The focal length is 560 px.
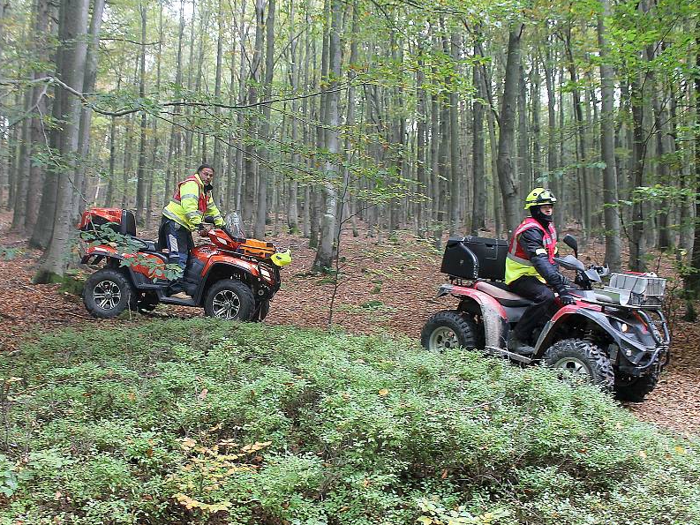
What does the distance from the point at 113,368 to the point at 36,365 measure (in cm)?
85

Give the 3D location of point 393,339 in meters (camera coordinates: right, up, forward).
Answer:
(0.56, -0.99, 7.18)

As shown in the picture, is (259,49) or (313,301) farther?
(259,49)

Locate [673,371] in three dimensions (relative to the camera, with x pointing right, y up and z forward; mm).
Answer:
(4124, -1397, 7120)

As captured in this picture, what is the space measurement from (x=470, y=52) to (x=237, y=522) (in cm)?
1705

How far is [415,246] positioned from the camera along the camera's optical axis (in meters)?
14.6

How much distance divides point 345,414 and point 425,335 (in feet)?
11.3

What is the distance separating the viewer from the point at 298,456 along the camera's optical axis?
3.50 metres

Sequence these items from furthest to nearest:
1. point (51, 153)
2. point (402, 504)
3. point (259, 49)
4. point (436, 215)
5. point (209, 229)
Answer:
point (436, 215), point (259, 49), point (209, 229), point (51, 153), point (402, 504)

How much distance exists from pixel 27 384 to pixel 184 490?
2457 millimetres

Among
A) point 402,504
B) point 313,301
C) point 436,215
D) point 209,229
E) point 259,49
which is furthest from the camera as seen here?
point 436,215

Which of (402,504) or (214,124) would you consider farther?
(214,124)

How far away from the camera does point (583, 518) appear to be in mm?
2883

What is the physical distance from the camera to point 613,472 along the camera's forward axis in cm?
357

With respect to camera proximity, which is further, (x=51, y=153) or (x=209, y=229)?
(x=209, y=229)

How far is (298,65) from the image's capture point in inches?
1021

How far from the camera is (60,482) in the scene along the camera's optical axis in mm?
2922

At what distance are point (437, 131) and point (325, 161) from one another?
546 inches

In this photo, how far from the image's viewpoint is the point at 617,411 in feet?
14.4

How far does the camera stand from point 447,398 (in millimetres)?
4334

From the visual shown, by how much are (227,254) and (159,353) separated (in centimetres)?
296

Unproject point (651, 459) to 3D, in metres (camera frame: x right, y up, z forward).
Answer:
(2.02, -1.32, 3.73)

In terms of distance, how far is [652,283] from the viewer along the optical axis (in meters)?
5.55
